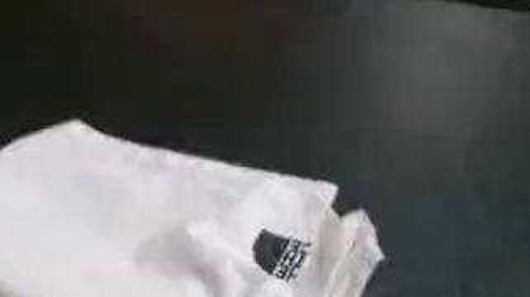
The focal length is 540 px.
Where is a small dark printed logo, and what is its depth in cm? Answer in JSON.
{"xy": [281, 253], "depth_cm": 26.0}
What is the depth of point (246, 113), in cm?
38.0
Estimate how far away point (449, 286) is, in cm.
26.8
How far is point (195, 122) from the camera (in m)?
0.371
